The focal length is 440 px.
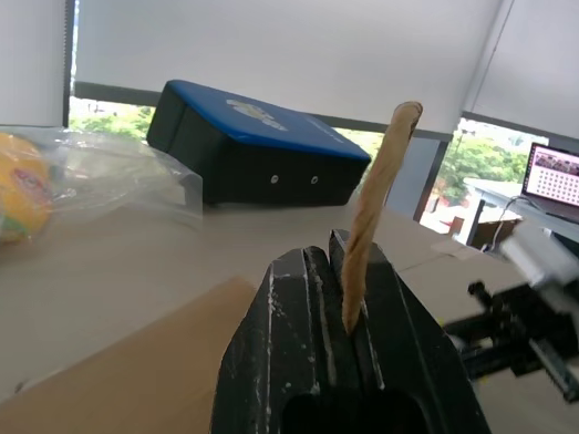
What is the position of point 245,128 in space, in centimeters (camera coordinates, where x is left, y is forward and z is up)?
(5.7, 56.3, 11.3)

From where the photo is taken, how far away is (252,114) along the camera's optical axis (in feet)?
2.092

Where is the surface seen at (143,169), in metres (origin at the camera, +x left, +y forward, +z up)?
(0.150, 0.449, 0.049)

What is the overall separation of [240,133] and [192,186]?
0.098m

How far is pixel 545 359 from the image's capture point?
0.241 m

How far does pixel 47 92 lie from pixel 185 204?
34.9cm

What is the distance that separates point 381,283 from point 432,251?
25.03 inches

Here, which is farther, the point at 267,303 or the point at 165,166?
the point at 165,166

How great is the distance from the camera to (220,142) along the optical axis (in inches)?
21.31

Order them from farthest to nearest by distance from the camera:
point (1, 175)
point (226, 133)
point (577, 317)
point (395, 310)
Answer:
point (226, 133)
point (1, 175)
point (577, 317)
point (395, 310)

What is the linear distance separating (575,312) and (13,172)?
44.1cm

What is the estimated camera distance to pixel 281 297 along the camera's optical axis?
6.7 centimetres

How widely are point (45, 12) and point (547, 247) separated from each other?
2.329ft

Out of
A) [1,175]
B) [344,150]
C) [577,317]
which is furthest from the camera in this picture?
[344,150]

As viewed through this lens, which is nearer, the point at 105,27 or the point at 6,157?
the point at 6,157

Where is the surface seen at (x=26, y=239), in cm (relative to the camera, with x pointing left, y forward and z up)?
(24.1, 39.3, -2.1)

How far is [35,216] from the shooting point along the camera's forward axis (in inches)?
15.33

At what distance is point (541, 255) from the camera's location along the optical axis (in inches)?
9.69

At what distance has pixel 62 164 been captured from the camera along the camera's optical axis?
1.398 feet

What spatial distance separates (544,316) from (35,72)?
0.724 metres

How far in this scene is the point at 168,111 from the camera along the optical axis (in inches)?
23.99

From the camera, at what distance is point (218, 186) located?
22.52 inches

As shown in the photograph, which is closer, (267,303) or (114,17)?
(267,303)
